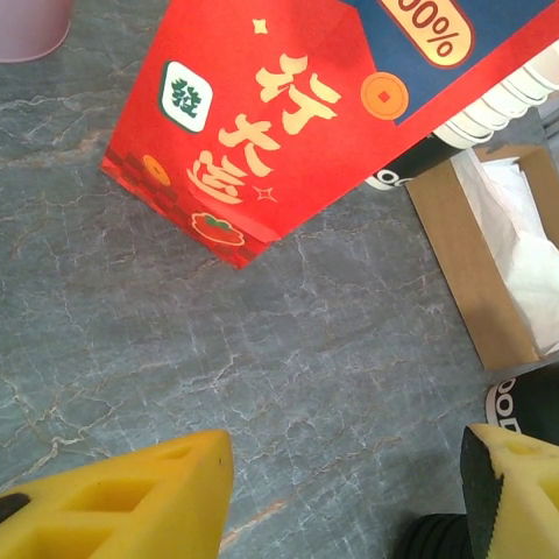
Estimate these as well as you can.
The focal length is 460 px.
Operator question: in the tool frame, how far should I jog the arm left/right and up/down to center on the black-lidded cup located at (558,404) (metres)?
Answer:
The alignment correction needed for the black-lidded cup located at (558,404) in the gripper frame is 0.170 metres to the right and 0.175 metres down.
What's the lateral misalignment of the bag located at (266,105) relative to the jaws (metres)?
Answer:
Roughly 0.036 metres to the left for the bag located at (266,105).
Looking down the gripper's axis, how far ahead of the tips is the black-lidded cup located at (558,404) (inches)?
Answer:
8.5 inches or so.
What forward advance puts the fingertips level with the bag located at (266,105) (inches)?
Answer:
5.9 inches ahead.
